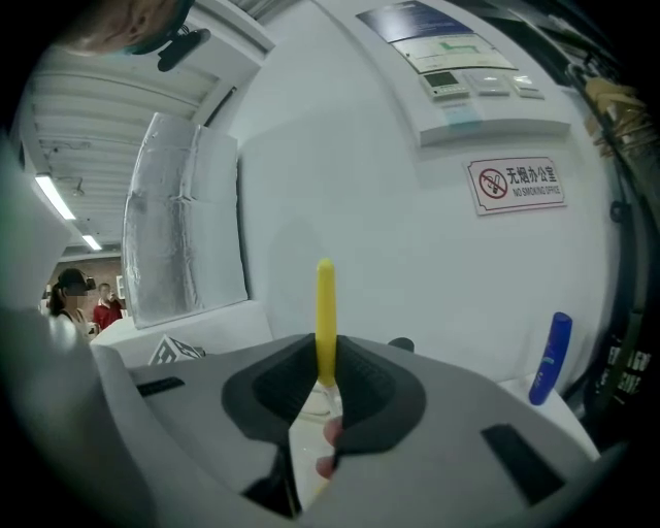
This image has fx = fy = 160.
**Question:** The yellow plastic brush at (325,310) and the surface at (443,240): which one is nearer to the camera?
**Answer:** That would be the yellow plastic brush at (325,310).

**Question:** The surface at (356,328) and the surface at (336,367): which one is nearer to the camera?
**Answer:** That would be the surface at (336,367).

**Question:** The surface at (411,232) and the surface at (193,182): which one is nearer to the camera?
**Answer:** That would be the surface at (411,232).

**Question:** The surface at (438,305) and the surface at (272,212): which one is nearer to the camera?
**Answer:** That would be the surface at (438,305).

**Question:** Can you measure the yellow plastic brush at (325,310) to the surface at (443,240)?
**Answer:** My estimate is 28.4 cm.

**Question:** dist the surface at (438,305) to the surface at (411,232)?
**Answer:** Best guess: 15.7 cm.

